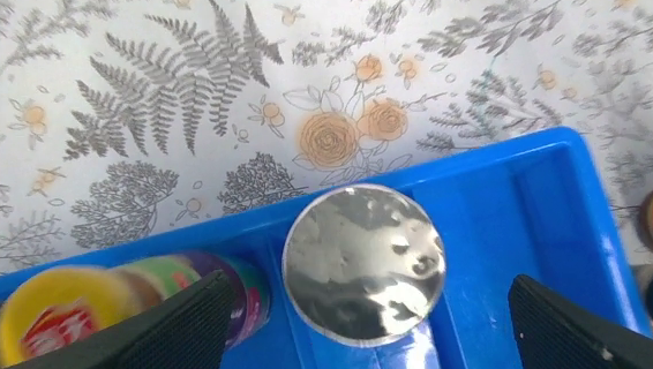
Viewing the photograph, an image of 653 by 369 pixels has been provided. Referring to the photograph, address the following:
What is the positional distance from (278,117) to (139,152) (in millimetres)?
95

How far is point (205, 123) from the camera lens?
34.6 cm

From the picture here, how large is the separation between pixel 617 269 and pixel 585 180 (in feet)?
0.16

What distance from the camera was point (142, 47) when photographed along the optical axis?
0.36 metres

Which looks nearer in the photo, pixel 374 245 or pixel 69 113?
pixel 374 245

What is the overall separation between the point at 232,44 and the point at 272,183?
10.1 centimetres

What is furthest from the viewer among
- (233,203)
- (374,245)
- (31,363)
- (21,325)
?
(233,203)

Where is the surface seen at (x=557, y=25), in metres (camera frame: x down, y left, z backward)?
(-0.115, -0.167, -0.349)

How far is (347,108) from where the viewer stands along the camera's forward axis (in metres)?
0.34

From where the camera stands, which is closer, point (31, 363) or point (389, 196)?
point (31, 363)

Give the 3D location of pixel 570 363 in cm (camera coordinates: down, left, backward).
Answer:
(3.7, -5.1, -9.6)

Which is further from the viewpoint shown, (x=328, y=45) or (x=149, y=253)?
(x=328, y=45)

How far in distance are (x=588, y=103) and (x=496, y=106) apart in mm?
67

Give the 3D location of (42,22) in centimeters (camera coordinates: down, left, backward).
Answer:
(-10.9, 19.1, -36.4)

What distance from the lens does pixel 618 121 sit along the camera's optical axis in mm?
334

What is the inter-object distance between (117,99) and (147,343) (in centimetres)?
29.0

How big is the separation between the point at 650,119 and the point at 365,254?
28.1cm

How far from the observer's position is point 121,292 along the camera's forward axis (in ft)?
0.46

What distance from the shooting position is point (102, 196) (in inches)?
13.41

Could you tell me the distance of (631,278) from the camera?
23.4cm

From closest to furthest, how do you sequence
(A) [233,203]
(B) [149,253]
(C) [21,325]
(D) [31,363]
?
(D) [31,363]
(C) [21,325]
(B) [149,253]
(A) [233,203]

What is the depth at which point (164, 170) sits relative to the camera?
0.34 m

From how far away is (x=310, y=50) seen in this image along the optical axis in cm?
35.3
